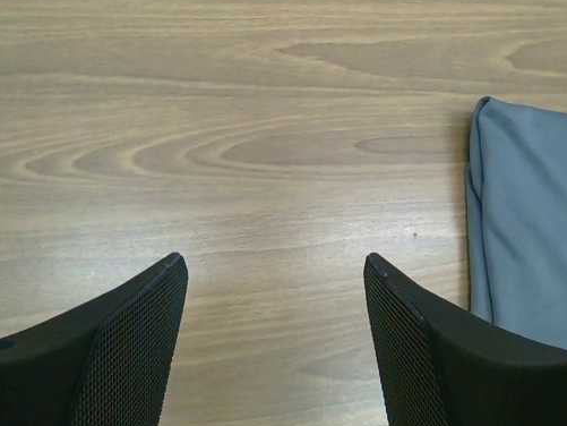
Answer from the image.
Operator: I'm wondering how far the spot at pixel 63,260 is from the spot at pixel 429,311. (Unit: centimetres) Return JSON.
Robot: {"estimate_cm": 24.1}
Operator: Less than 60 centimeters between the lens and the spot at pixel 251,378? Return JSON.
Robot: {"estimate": true}
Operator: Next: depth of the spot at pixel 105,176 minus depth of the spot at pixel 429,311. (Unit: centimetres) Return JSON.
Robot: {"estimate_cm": 18.8}
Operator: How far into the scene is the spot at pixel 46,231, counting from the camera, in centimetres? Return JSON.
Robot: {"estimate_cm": 27.0}
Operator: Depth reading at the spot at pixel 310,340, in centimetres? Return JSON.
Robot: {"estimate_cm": 28.9}
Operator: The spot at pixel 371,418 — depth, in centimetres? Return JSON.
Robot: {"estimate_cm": 28.9}
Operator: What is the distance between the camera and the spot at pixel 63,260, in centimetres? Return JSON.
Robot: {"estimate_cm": 27.0}
